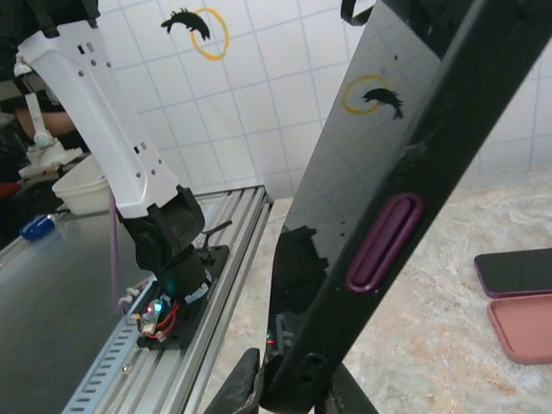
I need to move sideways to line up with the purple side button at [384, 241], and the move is 14 mm to the right.
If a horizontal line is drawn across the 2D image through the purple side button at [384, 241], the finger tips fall below it.
